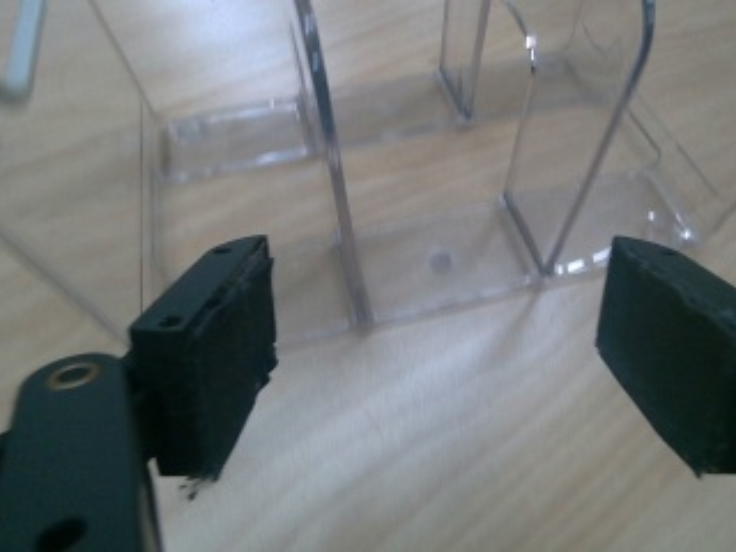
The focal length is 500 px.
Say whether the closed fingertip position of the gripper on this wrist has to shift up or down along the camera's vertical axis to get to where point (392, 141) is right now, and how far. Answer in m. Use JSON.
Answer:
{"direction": "up", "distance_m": 0.064}

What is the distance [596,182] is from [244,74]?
0.198m

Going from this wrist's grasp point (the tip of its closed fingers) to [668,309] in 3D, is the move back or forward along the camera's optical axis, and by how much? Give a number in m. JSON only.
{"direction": "back", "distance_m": 0.025}

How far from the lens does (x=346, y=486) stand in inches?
6.75

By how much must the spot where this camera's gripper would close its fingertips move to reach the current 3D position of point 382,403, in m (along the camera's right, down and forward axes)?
(-0.007, 0.052, 0.078)

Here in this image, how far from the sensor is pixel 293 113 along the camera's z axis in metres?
0.267

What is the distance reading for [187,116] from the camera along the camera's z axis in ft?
0.886

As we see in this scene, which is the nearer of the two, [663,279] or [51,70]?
[663,279]

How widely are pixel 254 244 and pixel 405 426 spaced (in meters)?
0.106

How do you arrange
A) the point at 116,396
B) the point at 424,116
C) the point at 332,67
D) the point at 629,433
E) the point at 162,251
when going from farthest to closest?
the point at 332,67 > the point at 424,116 > the point at 162,251 > the point at 629,433 > the point at 116,396

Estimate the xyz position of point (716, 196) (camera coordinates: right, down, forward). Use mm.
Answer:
(167, -38, 226)

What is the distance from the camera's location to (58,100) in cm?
28.0

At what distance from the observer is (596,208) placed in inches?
8.90

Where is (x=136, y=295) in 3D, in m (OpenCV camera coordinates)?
(-0.095, 0.008, 0.214)

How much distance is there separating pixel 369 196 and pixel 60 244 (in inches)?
5.42

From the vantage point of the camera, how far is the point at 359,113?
0.265 meters

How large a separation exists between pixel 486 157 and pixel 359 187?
0.065 metres

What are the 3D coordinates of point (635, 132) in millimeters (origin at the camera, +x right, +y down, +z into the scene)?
(140, -75, 249)

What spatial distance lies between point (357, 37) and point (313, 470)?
0.800 ft

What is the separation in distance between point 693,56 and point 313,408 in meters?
0.293

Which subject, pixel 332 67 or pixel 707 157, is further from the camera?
pixel 332 67

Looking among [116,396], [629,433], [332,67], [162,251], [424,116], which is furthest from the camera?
[332,67]

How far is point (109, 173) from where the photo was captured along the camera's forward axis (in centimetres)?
25.1

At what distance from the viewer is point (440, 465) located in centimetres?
17.3

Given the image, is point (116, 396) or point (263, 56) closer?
point (116, 396)

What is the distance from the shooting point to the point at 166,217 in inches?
9.26

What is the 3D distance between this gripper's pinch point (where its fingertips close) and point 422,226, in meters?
0.121
